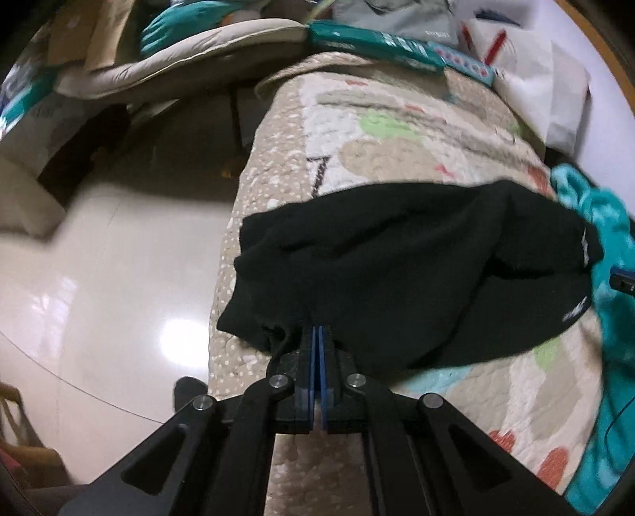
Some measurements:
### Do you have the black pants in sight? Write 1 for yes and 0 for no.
1

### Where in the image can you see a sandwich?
not in view

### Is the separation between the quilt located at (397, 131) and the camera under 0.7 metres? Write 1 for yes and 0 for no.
1

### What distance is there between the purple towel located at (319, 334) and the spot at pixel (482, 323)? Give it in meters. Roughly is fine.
not in this picture

